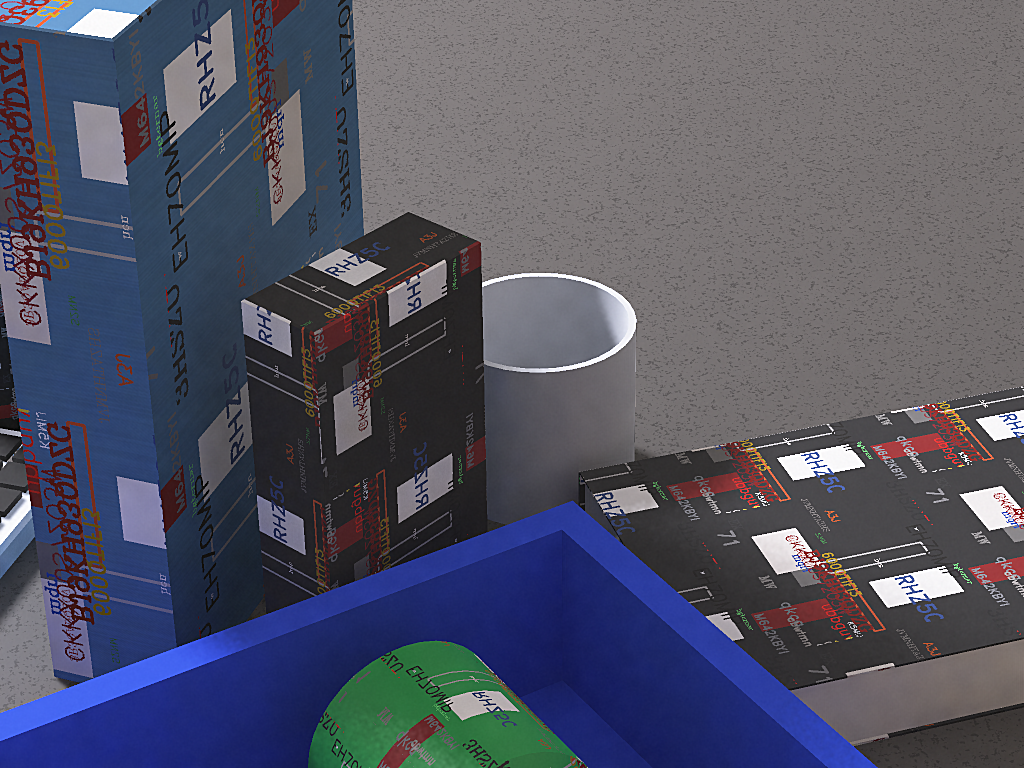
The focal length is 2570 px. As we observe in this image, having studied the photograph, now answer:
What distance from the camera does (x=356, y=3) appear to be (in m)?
1.565

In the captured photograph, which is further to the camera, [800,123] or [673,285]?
[800,123]

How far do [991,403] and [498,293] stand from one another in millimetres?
219

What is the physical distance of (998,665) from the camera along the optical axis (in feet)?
3.202

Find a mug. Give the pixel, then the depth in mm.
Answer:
(559,403), 1063 mm

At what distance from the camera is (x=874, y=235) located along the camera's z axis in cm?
130.9

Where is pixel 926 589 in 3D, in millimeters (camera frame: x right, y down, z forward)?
(161, 80, 996)

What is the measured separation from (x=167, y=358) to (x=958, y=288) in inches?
18.94

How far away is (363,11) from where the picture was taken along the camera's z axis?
155.5cm

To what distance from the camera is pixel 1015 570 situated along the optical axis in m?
1.006

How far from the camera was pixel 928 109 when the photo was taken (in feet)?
4.694

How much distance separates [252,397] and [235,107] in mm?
108

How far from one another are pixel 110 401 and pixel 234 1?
151 mm

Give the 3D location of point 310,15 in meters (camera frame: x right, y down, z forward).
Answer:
(-0.078, -0.143, 0.997)

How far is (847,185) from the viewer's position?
53.37 inches

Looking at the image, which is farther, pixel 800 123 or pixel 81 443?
pixel 800 123

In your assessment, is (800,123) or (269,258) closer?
(269,258)

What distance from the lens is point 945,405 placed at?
1108mm
